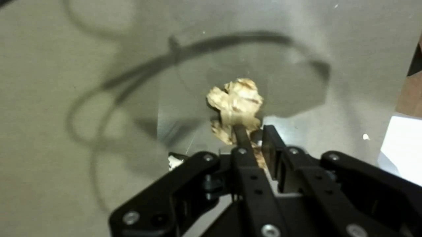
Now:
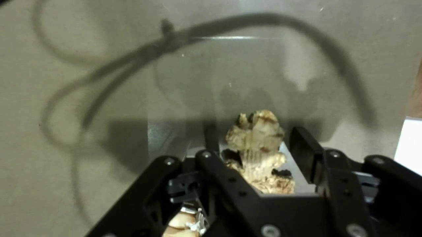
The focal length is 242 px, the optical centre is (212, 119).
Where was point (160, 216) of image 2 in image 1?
on the gripper
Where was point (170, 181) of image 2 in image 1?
on the gripper
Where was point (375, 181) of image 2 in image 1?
on the gripper
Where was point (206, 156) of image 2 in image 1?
on the gripper
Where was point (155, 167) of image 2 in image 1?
on the gripper
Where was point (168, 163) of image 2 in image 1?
on the gripper
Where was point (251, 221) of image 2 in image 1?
on the gripper
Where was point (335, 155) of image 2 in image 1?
on the gripper
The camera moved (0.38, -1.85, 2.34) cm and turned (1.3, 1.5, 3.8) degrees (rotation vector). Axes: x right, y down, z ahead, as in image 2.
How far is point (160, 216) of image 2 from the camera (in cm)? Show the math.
Match in image 1: it moves with the camera, so can't triangulate
Estimated depth ≈ 9.8 cm
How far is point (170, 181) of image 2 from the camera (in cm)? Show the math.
Match in image 1: it moves with the camera, so can't triangulate
Estimated depth ≈ 10.6 cm
